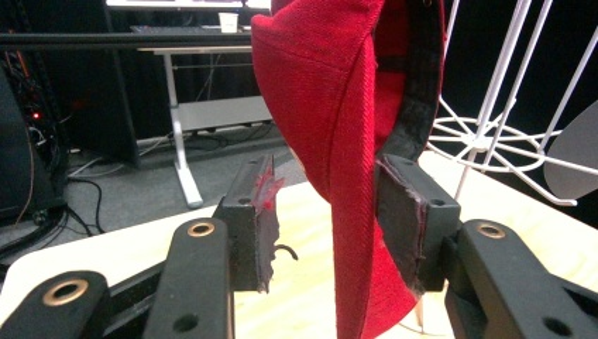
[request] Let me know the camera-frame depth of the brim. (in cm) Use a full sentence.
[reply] The camera sees the brim at a depth of 10.0 centimetres.
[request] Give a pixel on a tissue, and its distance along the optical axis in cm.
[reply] This photo doesn't show any tissue.
